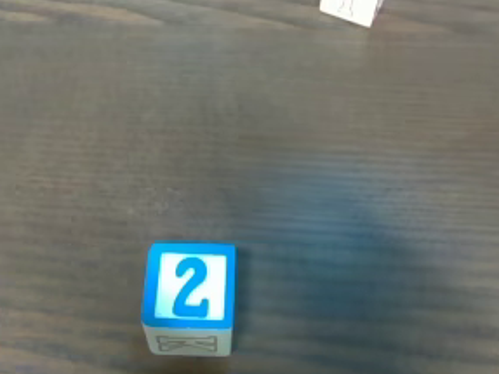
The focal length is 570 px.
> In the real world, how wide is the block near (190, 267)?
I'd estimate 2.9 cm.
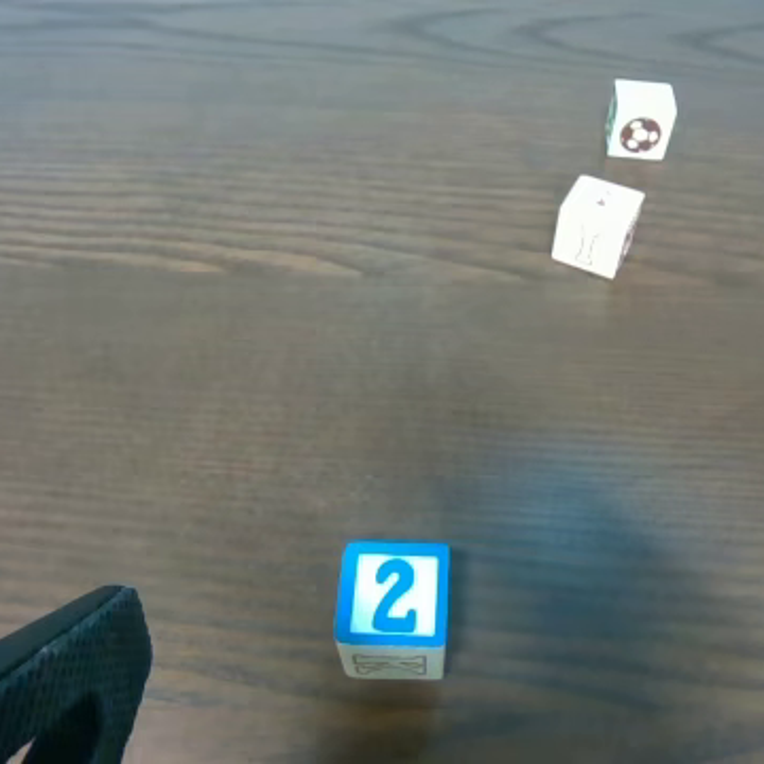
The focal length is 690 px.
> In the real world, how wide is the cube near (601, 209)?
I'd estimate 3.3 cm.
